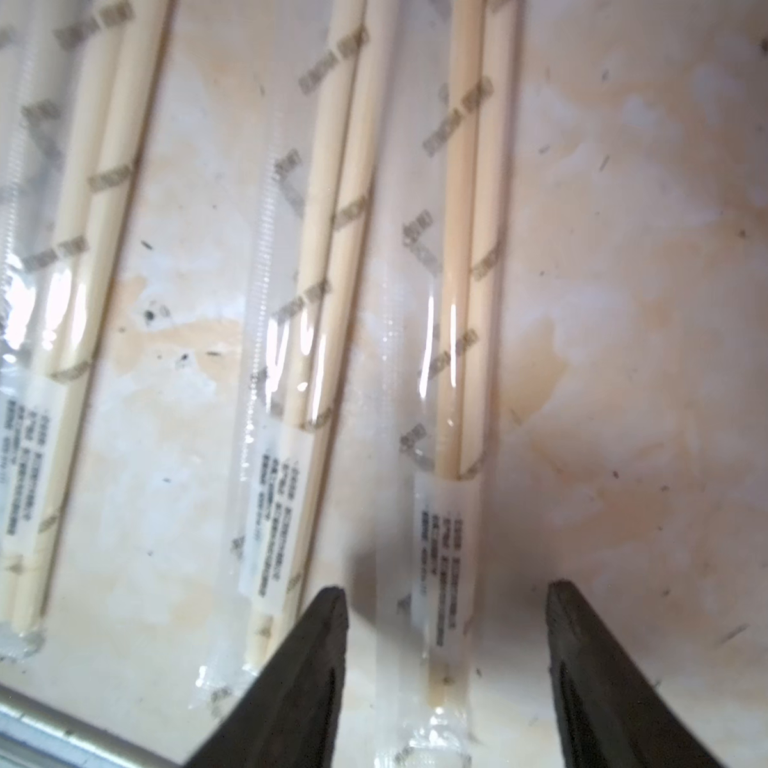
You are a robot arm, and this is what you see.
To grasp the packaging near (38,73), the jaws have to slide left.
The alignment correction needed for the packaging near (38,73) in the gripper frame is 2.9 in left and 3.9 in up.
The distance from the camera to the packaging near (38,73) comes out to 3.0 in.
